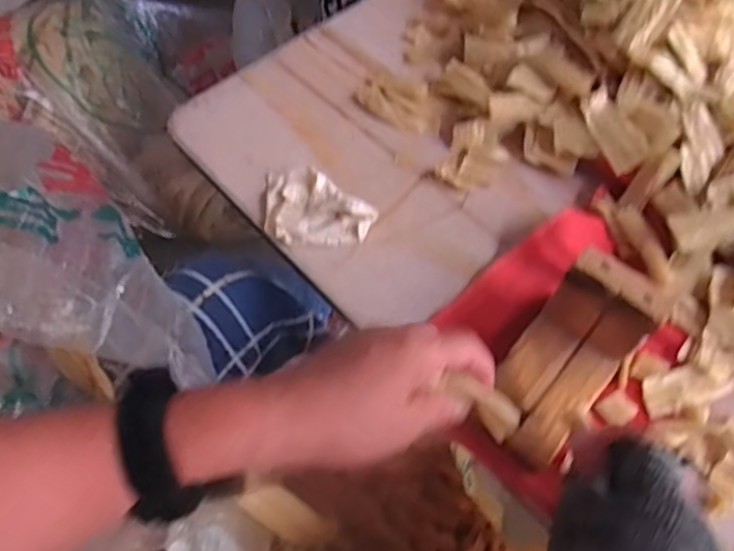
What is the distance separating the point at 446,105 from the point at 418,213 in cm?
10.6

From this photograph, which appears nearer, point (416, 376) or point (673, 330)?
point (416, 376)

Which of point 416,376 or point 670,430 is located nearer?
point 416,376

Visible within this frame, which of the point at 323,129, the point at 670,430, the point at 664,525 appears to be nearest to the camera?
the point at 664,525

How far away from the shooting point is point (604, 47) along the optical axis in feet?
1.70

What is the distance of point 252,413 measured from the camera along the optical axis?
30.6 cm

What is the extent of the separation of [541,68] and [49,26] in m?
0.72

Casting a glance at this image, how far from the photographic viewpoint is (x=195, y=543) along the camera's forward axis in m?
0.43

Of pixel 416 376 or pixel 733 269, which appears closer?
pixel 416 376

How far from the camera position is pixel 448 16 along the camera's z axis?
584mm

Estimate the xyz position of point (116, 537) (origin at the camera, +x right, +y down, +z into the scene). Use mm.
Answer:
(-166, 173, 428)

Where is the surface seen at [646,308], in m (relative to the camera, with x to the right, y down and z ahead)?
(0.159, 0.019, 0.368)

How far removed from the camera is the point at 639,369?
422 mm

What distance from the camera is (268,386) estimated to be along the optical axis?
32.0 cm

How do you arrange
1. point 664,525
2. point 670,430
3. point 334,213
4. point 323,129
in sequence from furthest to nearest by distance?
point 323,129, point 334,213, point 670,430, point 664,525

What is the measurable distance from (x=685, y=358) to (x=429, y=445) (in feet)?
1.00

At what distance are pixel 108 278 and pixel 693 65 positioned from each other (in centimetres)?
46.7

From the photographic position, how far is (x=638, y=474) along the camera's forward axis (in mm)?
322

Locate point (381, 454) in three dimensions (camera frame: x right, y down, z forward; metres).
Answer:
(0.007, 0.091, 0.328)

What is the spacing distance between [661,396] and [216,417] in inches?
11.17

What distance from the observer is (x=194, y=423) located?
0.987 ft

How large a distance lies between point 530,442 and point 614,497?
0.08 metres

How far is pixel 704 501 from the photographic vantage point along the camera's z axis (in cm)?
39.1
